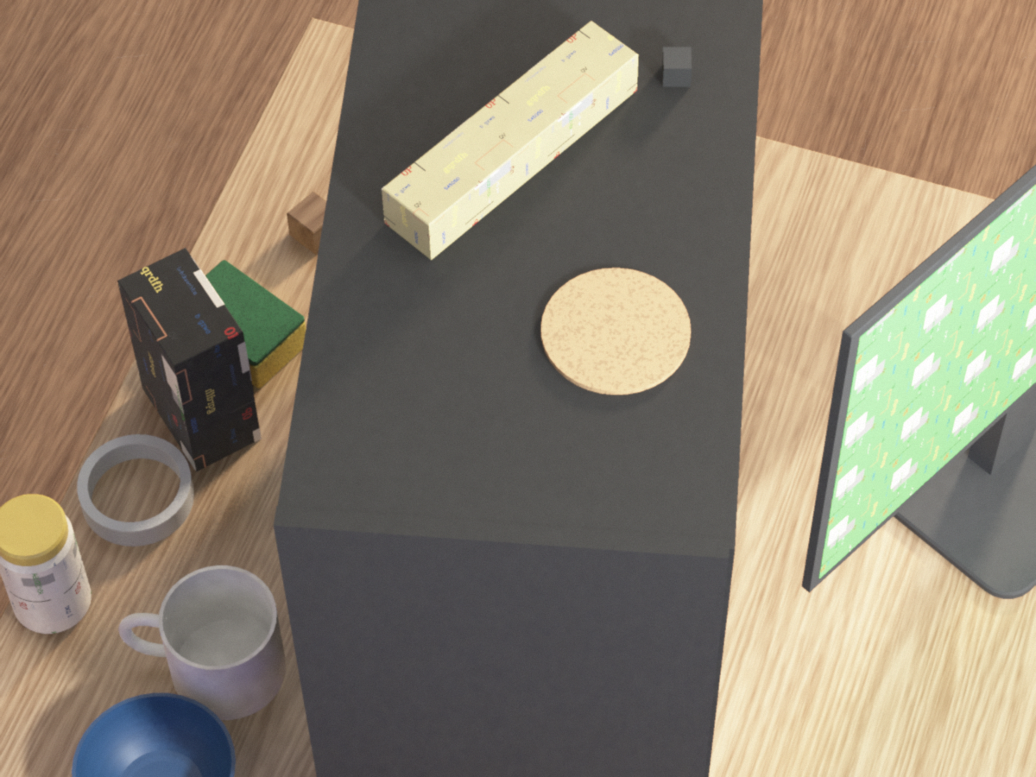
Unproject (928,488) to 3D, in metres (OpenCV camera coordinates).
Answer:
(0.337, 0.082, 2.196)

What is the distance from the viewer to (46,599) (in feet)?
6.856

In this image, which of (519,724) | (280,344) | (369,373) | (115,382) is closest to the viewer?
(369,373)

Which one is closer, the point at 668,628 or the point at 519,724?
the point at 668,628

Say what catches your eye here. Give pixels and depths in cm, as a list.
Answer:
- block (307, 221): 232.4 cm
- jar (41, 565): 205.4 cm

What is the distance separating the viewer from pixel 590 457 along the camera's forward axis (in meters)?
1.618

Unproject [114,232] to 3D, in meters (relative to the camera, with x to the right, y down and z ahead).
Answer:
(-0.518, -0.200, 3.434)

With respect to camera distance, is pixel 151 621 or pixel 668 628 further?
pixel 151 621

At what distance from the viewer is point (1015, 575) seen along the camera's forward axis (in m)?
2.150

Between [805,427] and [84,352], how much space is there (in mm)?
1344

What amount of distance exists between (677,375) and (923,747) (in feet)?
1.838

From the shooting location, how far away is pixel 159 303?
212.4 cm

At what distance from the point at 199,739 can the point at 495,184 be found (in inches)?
23.30

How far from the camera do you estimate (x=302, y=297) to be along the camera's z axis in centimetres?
232.0

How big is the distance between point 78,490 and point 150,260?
1.252m

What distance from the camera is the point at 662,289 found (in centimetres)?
168.0

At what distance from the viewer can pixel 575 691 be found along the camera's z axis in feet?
5.707

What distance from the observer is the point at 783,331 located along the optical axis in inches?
90.37
